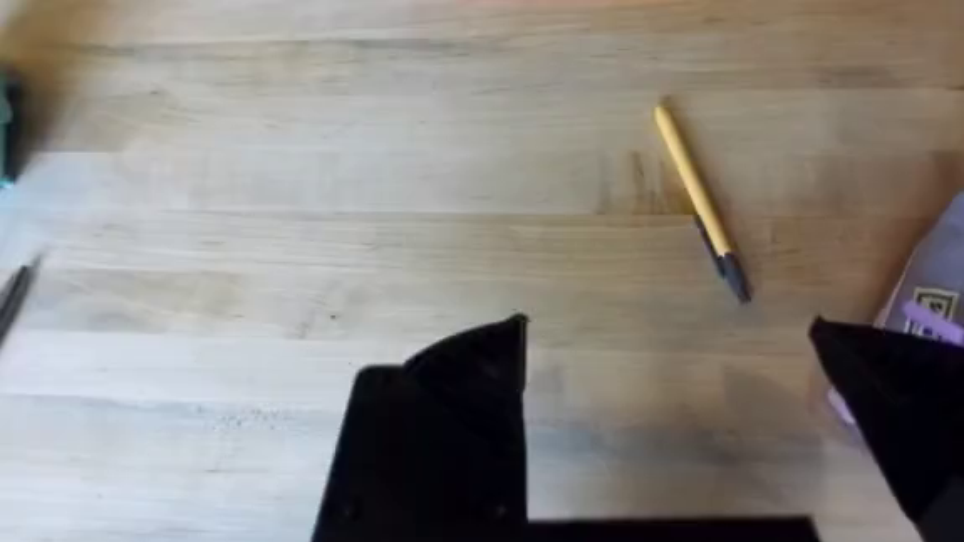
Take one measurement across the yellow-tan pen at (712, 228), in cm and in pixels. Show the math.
Actual span ~ 14.6 cm
Opposite edges: (659, 106), (744, 302)
Span in pixels = sqrt((744 - 659)**2 + (302 - 106)**2) = 214 px
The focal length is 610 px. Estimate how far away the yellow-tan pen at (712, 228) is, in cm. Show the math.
Distance from the camera = focal length * actual span / span in pixels = 610 * 14.6 / 214 = 41.6 cm
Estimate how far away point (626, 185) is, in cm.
41.9
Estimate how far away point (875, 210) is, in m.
0.399
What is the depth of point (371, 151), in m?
0.443
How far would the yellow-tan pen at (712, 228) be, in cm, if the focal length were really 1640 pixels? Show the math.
Distance from the camera = focal length * actual span / span in pixels = 1640 * 14.6 / 214 = 111.9 cm
